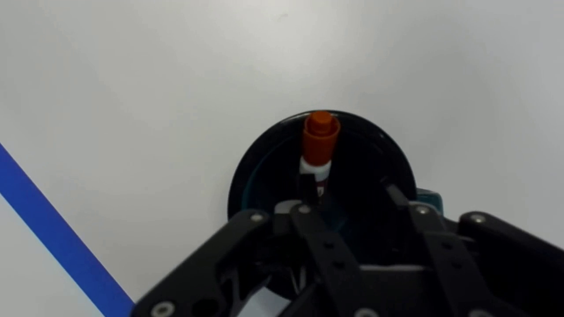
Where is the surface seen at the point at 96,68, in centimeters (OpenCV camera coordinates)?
(-14.5, -7.1, 25.0)

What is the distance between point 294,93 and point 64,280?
0.233 metres

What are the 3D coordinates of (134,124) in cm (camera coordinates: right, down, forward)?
(-11.7, -2.8, 25.3)

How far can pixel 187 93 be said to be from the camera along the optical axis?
0.255 metres

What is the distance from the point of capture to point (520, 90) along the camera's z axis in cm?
27.0

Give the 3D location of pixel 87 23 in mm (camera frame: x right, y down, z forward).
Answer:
(-151, -105, 249)

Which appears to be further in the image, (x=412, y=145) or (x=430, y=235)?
(x=412, y=145)

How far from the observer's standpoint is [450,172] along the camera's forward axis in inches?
10.56

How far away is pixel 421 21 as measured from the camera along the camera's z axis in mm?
264

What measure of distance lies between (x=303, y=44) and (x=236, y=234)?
19.4 cm

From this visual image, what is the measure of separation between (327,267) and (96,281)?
0.240m

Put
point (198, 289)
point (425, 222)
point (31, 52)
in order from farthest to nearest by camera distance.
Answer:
point (31, 52)
point (425, 222)
point (198, 289)

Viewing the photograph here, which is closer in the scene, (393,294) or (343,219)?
(393,294)

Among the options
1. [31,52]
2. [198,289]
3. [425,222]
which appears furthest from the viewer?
[31,52]

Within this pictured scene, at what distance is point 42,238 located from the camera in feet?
0.823

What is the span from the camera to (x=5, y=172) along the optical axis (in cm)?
24.8

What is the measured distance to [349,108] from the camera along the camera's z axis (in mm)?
262

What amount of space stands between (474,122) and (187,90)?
0.773 ft

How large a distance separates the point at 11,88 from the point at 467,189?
1.213 ft

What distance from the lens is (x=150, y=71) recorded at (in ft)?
0.828

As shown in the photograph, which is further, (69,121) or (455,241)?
(69,121)

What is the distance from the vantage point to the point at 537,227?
274mm

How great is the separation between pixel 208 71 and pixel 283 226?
0.173 meters
